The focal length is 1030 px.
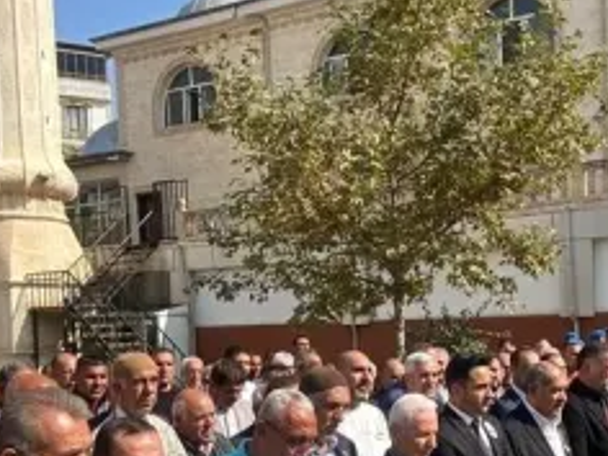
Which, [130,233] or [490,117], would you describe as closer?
[490,117]

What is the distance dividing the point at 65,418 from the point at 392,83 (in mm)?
7808

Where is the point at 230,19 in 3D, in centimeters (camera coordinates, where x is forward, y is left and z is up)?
(2934, 190, 563)

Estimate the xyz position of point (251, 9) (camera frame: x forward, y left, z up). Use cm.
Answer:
(2869, 131, 579)

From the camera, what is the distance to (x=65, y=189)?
17429 mm

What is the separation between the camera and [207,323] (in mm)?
23668

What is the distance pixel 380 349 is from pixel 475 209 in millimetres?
6290

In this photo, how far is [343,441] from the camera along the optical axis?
192 inches

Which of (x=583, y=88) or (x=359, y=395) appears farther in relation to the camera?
(x=583, y=88)

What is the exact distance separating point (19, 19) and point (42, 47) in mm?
555

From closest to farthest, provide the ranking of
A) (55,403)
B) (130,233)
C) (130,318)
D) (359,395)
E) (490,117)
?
(55,403) → (359,395) → (490,117) → (130,318) → (130,233)

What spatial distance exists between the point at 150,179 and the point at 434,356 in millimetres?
25150

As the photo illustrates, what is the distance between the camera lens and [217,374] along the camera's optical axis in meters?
7.43

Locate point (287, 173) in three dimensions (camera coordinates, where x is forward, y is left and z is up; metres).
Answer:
(10.09, 0.13, 0.50)

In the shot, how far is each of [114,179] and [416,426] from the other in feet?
92.9

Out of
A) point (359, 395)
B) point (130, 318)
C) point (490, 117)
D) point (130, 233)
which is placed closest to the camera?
point (359, 395)

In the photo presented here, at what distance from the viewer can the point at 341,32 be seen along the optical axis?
1136 cm

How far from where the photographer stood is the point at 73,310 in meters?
17.0

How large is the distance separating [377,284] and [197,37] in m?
20.8

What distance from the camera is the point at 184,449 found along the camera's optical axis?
5.42 m

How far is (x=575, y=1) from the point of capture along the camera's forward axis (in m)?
23.8

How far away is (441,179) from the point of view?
9.93 meters

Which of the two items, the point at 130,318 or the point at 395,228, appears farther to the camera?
the point at 130,318
